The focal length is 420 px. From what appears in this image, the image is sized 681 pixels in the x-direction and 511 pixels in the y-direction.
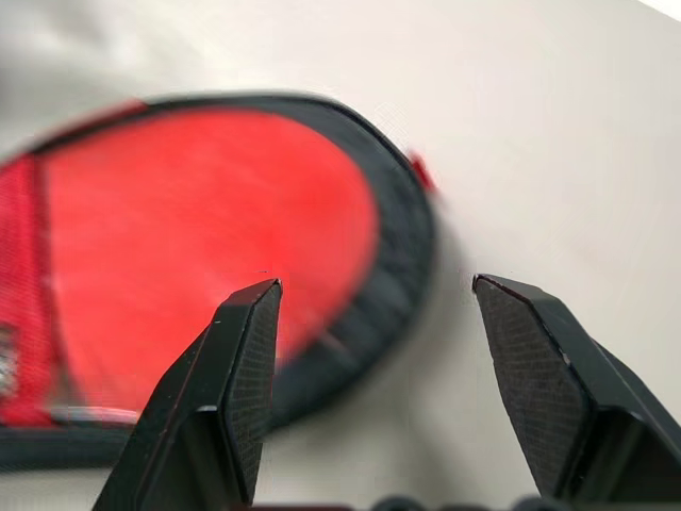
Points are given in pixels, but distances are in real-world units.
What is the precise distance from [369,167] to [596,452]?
16.1cm

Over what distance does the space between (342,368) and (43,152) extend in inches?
6.95

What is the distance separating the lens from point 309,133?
0.695 feet

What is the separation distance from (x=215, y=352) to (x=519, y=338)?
56 millimetres

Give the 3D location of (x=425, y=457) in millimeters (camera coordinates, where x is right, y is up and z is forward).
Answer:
(30, -67, 137)

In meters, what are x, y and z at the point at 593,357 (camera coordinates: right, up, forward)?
(0.041, -0.016, 0.066)

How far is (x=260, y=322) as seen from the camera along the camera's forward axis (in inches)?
3.16

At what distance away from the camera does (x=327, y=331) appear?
0.505 feet

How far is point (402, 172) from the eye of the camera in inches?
8.04

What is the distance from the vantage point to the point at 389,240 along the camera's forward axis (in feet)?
0.592

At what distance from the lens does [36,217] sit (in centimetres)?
17.9

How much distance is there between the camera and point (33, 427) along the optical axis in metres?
0.135

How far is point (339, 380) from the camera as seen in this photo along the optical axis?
14.3 centimetres

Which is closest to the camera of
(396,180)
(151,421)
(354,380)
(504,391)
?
(151,421)

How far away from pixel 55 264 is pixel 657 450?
0.194 meters

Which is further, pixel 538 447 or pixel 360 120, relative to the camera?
pixel 360 120

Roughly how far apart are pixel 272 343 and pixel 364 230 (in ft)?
0.328

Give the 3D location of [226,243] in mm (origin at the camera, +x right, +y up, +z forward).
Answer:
(-45, 5, 175)

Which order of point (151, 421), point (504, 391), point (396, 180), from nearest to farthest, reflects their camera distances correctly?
1. point (151, 421)
2. point (504, 391)
3. point (396, 180)

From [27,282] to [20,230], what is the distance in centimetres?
2.7

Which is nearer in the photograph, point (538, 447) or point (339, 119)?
point (538, 447)

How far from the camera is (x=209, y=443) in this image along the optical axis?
0.201 ft

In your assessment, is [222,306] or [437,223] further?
[437,223]
